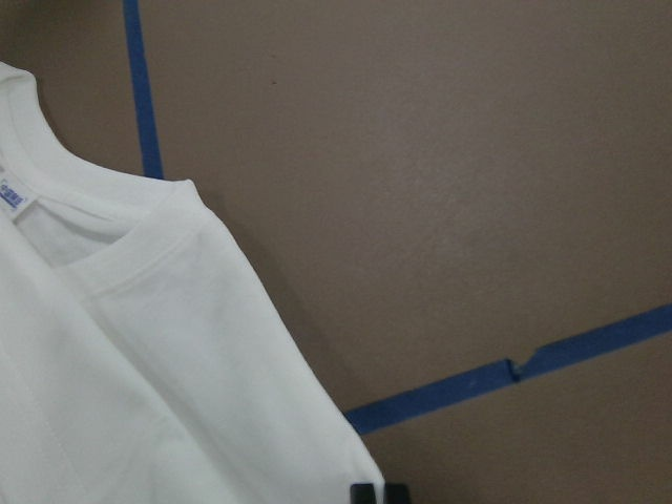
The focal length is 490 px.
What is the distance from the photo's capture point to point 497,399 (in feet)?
0.598

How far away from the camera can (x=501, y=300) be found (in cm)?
20.2

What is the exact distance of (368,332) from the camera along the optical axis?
0.202 m

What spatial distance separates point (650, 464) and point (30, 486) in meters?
0.234

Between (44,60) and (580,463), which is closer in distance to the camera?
(580,463)

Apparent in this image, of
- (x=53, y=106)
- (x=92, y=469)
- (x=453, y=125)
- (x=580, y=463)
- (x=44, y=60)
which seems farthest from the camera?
(x=44, y=60)

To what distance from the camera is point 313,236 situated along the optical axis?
22.6cm

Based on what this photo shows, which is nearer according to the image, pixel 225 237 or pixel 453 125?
pixel 225 237

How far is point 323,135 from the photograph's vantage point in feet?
0.830

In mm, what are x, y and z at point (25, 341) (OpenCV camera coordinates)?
(-141, 41, 219)

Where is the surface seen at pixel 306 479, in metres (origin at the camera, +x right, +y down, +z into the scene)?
(-0.011, 0.082, 0.174)

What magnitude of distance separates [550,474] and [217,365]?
0.132 m

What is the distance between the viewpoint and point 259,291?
0.208 meters

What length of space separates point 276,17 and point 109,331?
0.683 ft

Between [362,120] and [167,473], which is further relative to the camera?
[362,120]

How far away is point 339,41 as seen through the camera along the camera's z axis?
284mm

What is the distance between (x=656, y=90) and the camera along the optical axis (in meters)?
0.242

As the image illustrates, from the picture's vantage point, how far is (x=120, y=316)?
0.220 meters

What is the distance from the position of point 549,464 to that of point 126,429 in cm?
16.3

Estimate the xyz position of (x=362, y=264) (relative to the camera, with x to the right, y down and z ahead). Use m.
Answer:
(0.011, 0.006, 0.217)

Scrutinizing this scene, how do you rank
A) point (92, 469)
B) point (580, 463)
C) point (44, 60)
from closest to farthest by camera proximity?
point (580, 463) < point (92, 469) < point (44, 60)

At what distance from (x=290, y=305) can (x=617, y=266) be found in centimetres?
13.9

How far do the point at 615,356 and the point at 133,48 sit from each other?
0.309 metres
